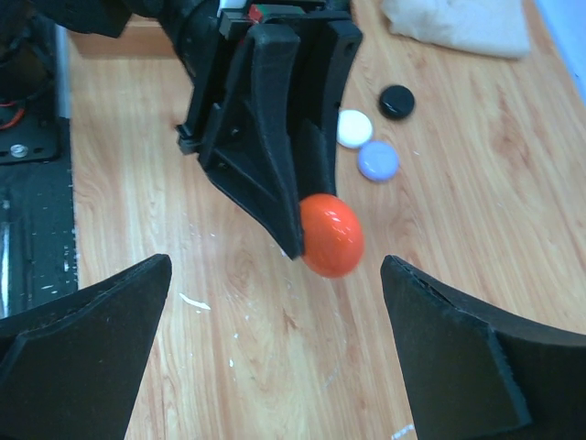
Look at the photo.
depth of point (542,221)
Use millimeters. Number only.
456
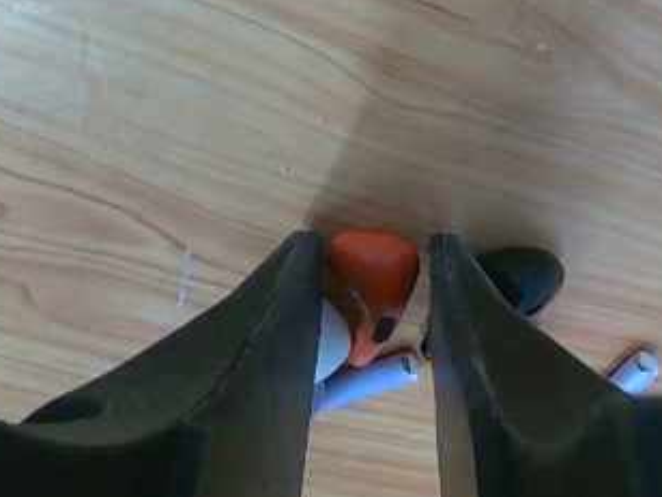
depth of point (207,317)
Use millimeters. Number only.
106
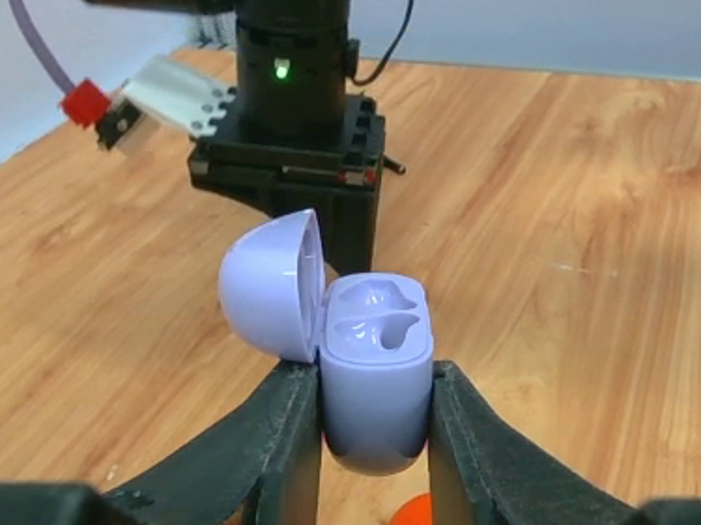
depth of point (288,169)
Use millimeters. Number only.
377
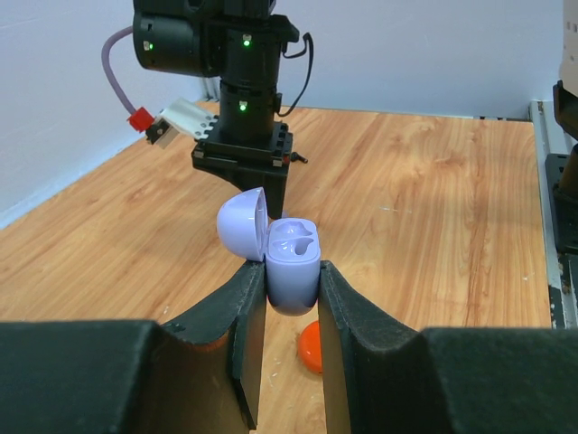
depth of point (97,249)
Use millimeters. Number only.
463
